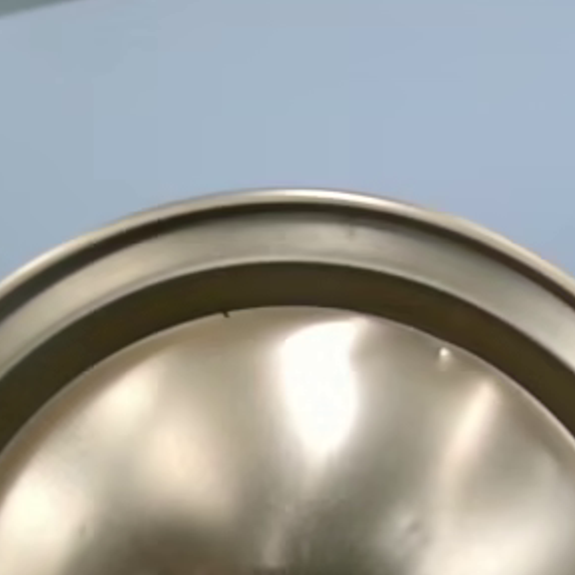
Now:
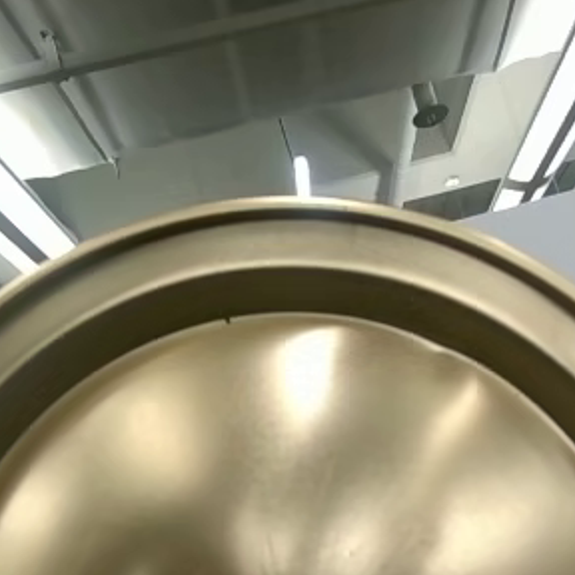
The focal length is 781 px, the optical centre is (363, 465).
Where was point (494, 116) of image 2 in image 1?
out of view
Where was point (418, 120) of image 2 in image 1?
out of view
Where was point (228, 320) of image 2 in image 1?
moved
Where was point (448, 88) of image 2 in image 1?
out of view
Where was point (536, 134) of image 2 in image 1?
out of view
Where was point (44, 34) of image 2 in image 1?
out of view
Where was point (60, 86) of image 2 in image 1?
out of view
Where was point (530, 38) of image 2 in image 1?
out of view
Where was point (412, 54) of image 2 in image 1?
out of view
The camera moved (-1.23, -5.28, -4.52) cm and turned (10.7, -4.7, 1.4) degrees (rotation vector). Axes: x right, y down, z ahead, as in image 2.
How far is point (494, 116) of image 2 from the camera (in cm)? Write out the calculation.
Same point in image 1: out of view, so can't triangulate
Estimated depth ~ 344.8 cm
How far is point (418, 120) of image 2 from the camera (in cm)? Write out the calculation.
Same point in image 1: out of view, so can't triangulate
Estimated depth ~ 323.0 cm
